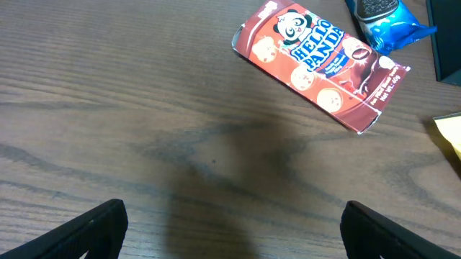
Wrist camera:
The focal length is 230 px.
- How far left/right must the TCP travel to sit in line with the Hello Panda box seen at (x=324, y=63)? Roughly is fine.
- Roughly 8 centimetres to the right for the Hello Panda box seen at (x=324, y=63).
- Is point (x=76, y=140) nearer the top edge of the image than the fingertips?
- Yes.
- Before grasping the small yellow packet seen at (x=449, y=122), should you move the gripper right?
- yes
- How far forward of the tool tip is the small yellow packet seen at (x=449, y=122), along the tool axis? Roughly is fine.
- 12 centimetres ahead.
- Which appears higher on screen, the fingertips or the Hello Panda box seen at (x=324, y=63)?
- In the image, the Hello Panda box seen at (x=324, y=63) appears higher than the fingertips.
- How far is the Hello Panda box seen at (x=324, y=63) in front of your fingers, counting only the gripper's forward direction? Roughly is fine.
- Close to 13 centimetres.
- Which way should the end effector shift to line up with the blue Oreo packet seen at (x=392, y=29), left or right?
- right
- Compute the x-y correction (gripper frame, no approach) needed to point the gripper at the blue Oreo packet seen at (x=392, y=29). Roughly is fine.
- In gripper coordinates, pointing the fingers straight at the blue Oreo packet seen at (x=392, y=29) calls for a shift of 16 centimetres to the right and 6 centimetres up.
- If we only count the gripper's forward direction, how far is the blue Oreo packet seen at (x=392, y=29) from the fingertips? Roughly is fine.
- About 17 centimetres, forward only.
